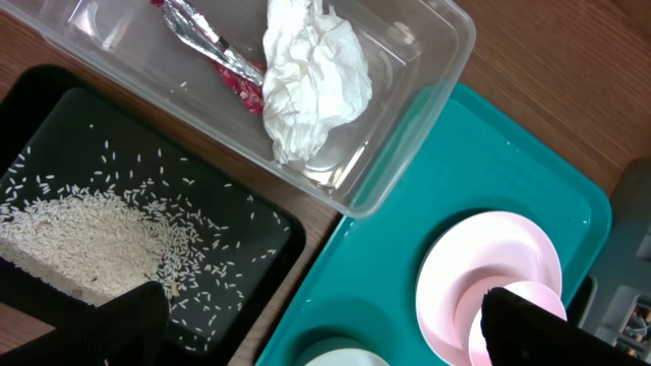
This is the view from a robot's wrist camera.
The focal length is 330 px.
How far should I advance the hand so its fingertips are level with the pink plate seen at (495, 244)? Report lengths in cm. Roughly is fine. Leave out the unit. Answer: 24
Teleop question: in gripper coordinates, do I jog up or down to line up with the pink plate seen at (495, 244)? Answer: down
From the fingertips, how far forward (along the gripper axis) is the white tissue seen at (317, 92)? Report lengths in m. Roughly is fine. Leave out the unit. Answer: 0.23
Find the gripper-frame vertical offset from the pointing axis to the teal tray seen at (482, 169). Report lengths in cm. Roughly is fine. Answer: down 8
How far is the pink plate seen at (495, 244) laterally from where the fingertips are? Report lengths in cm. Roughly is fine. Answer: right 20
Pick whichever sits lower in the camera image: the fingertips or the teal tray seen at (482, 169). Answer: The fingertips
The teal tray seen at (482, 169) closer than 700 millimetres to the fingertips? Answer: Yes
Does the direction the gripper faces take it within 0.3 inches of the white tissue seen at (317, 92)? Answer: No
